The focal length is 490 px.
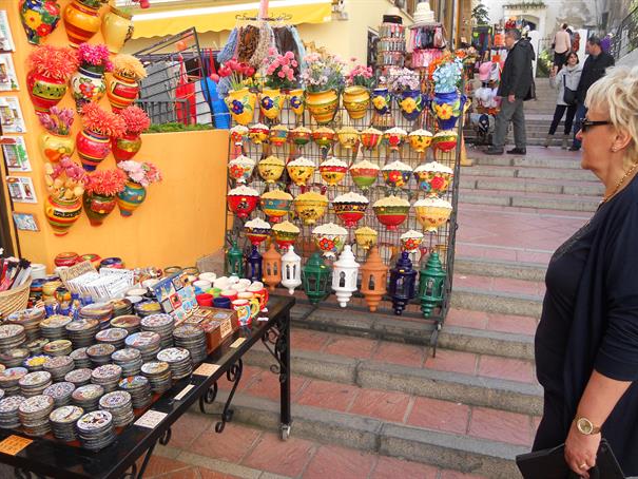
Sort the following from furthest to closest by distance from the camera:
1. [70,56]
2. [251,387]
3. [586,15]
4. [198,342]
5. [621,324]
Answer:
[586,15] → [251,387] → [70,56] → [198,342] → [621,324]

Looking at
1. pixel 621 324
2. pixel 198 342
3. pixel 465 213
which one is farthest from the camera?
pixel 465 213

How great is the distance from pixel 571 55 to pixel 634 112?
828 cm

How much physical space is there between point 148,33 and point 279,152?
5.49 metres

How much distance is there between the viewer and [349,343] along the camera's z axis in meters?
3.43

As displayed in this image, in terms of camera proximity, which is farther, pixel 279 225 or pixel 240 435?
pixel 279 225

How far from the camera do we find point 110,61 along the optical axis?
9.22 feet

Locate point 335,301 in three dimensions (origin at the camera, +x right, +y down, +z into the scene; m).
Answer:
(0.13, 0.48, 3.81)

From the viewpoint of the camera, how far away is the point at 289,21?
22.5 ft

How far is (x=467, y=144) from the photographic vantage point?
8691mm

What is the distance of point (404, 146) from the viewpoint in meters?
3.37

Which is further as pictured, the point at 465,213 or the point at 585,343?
the point at 465,213

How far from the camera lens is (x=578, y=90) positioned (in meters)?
7.73

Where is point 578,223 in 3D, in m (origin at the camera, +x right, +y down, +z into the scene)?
(2.74, -0.17, 5.18)

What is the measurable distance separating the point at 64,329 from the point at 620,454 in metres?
1.88

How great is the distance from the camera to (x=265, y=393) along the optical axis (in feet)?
9.94

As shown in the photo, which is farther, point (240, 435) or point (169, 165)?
point (169, 165)

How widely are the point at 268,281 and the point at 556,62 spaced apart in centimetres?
1223

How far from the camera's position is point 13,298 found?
6.98 ft

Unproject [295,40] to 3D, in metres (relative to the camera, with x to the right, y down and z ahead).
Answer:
(-0.28, -2.39, 5.88)

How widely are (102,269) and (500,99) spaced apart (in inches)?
268

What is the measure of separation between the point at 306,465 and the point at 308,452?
0.37 ft

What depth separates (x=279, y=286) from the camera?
3.87 meters
